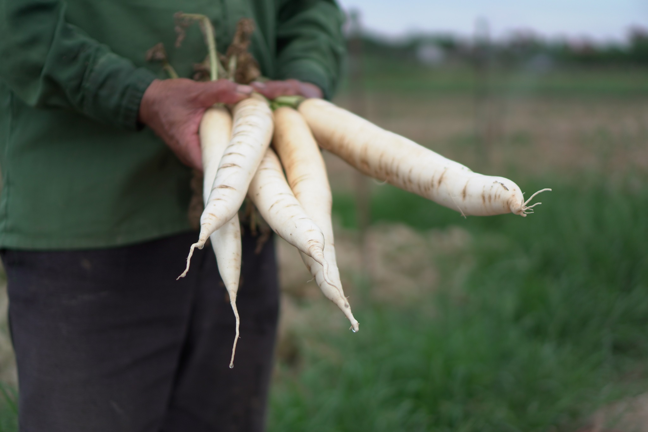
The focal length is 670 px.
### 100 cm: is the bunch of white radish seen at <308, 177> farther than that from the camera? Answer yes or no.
no

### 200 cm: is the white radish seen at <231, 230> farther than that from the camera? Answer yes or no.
no

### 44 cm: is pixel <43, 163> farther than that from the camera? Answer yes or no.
yes

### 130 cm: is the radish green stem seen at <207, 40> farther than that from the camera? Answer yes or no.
no

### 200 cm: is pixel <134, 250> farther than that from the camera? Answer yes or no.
no

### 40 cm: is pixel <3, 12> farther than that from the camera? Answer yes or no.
yes

